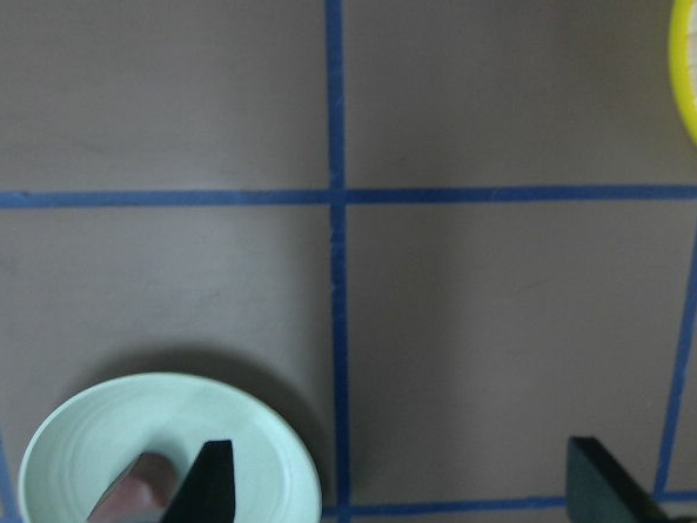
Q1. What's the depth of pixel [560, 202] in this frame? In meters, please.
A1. 0.348 meters

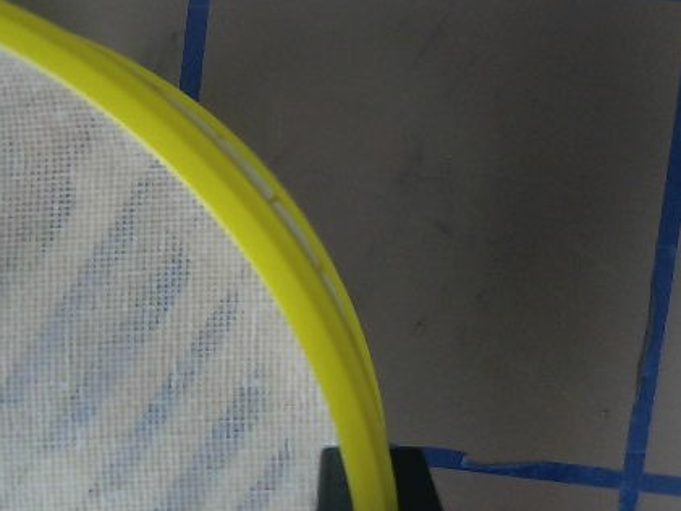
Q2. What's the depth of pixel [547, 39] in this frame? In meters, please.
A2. 0.350 meters

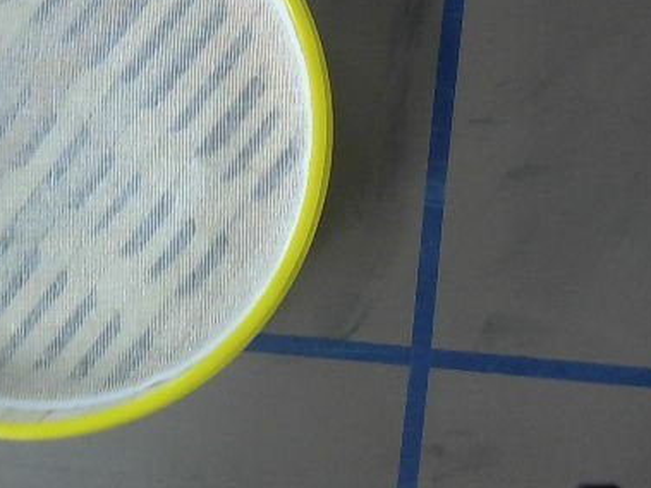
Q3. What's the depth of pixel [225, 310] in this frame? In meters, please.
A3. 0.309 meters

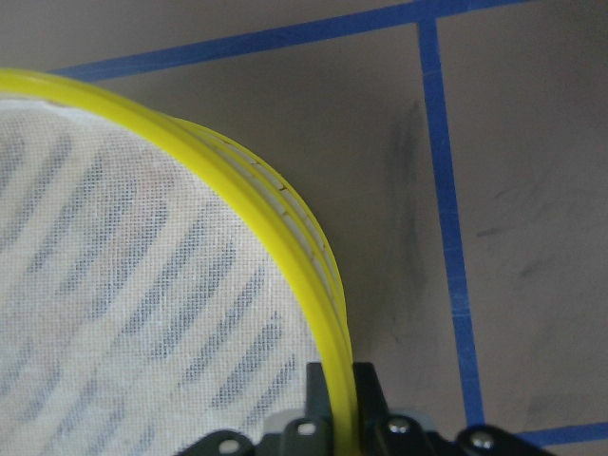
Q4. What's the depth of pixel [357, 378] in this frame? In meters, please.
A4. 0.142 meters

